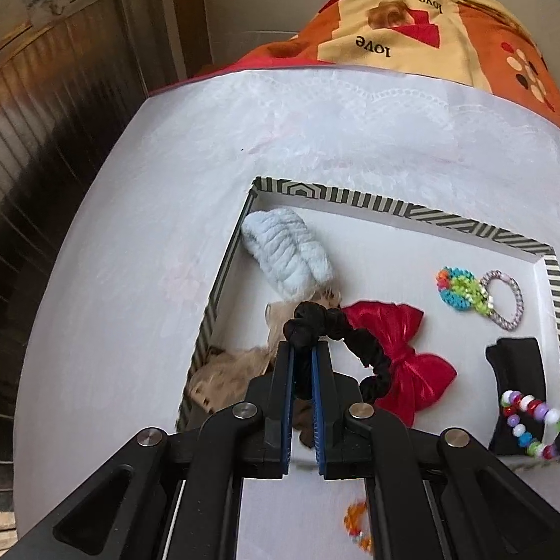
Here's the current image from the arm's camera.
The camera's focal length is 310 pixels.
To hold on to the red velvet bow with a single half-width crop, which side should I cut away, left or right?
Left

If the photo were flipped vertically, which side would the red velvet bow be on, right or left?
Right

